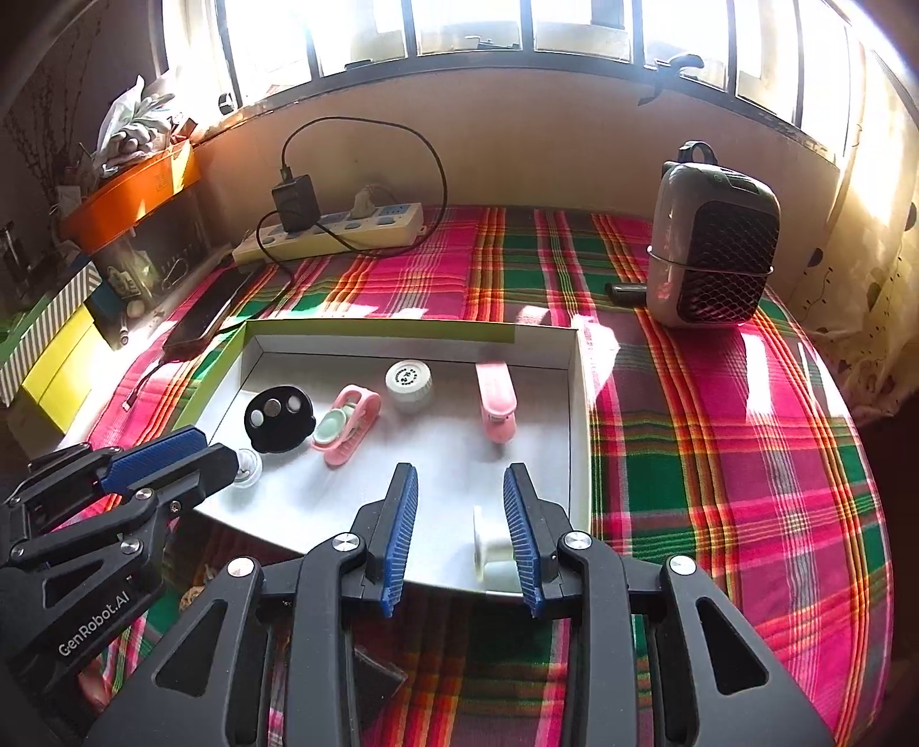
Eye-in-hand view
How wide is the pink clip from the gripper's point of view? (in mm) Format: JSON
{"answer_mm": 19}

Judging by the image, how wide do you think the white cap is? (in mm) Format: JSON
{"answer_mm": 27}

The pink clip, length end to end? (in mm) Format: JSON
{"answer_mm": 46}

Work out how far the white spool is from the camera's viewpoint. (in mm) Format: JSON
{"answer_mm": 129}

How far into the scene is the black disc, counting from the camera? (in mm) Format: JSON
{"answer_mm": 194}

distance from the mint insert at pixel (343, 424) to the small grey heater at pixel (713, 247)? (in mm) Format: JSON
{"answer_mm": 262}

